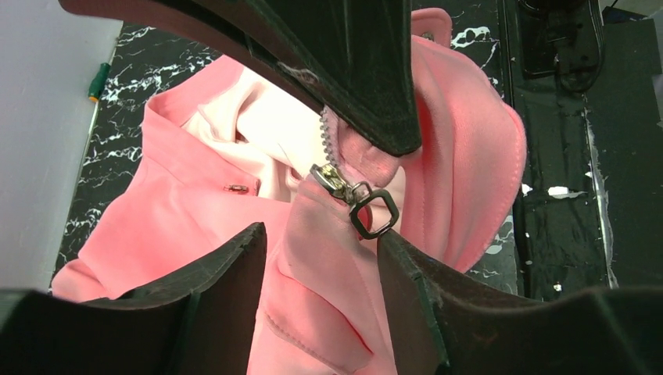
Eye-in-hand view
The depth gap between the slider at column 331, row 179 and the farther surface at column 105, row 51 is 586 mm.
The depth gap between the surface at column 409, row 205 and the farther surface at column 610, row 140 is 168 mm.
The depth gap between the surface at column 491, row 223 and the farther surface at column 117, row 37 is 564 mm.
